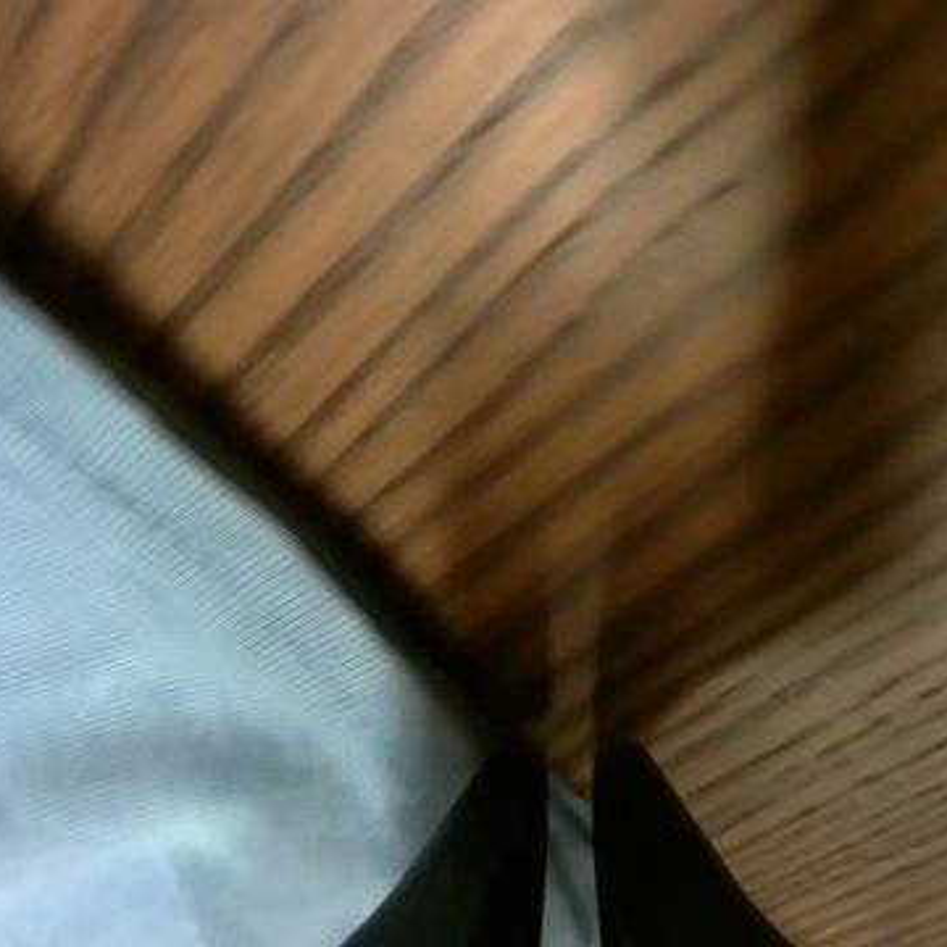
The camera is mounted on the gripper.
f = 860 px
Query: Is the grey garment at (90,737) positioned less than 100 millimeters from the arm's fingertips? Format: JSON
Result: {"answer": true}
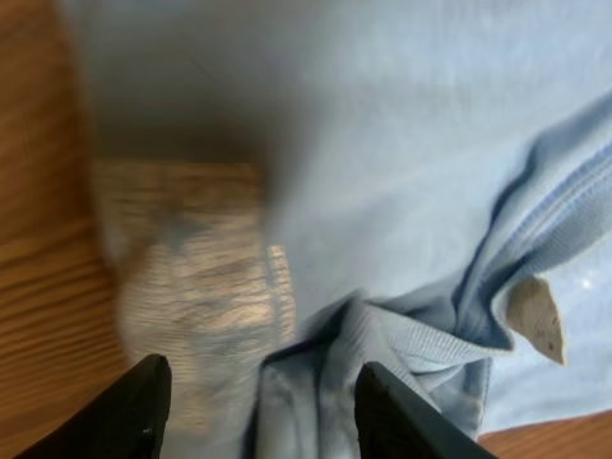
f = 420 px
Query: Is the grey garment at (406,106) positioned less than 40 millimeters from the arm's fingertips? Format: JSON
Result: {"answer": false}
